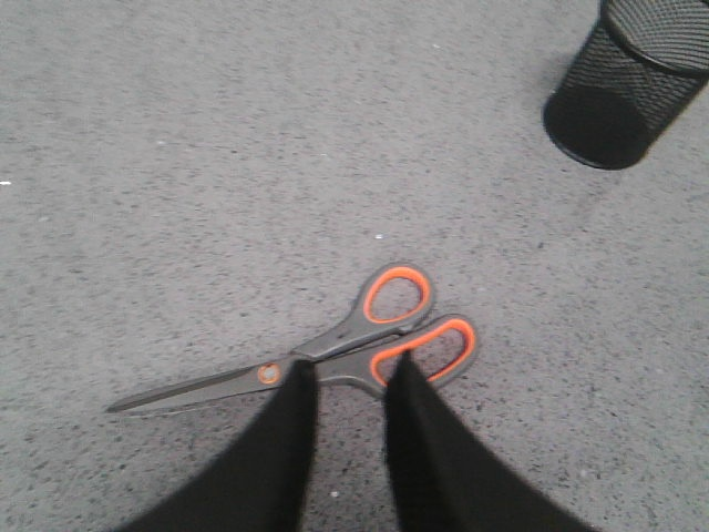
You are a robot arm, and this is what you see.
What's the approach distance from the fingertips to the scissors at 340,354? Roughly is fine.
17 cm.

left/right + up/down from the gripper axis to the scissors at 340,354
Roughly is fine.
Left 1 cm and down 9 cm.

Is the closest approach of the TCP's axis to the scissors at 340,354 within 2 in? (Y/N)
N.

